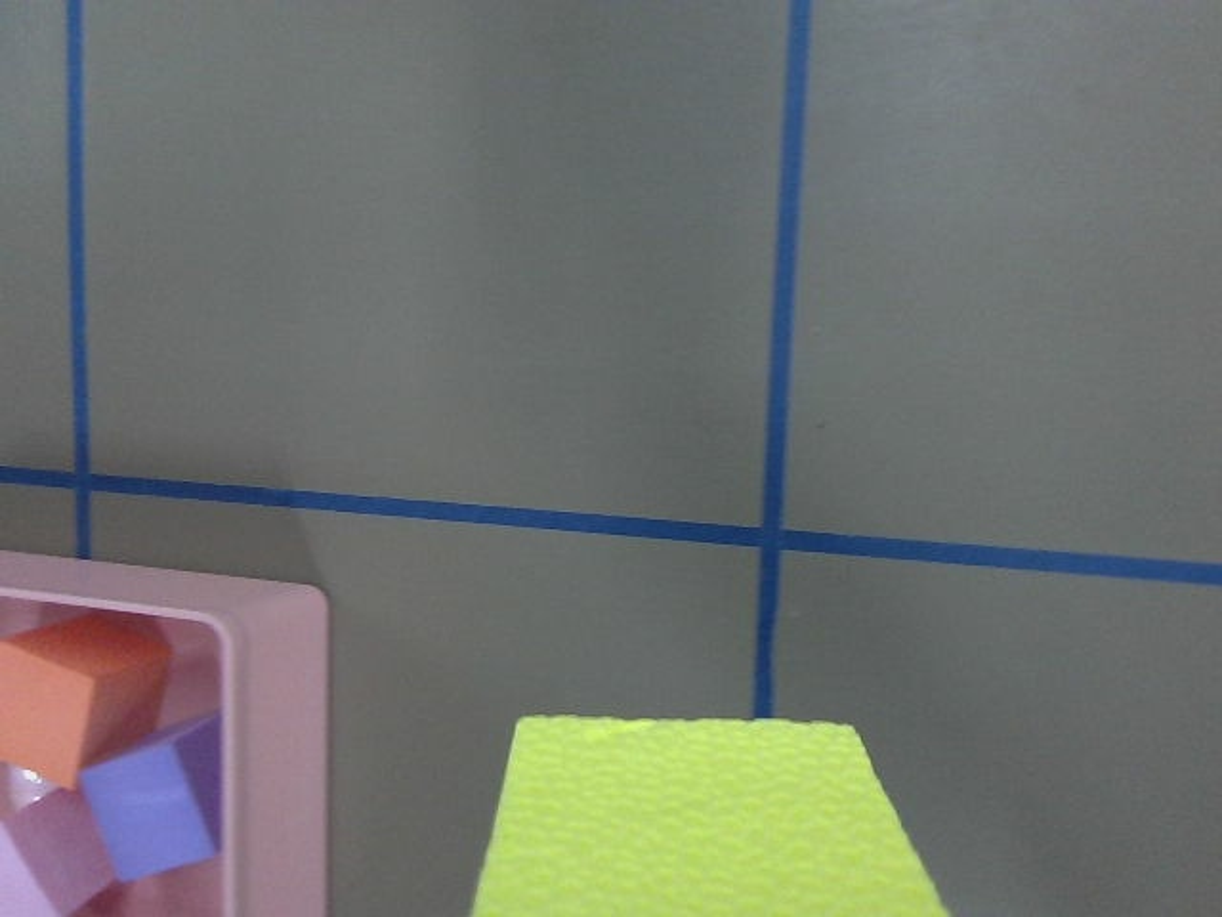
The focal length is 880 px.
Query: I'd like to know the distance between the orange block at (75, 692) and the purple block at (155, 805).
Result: around 7.2 centimetres
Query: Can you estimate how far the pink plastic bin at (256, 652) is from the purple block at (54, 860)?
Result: around 20.3 centimetres
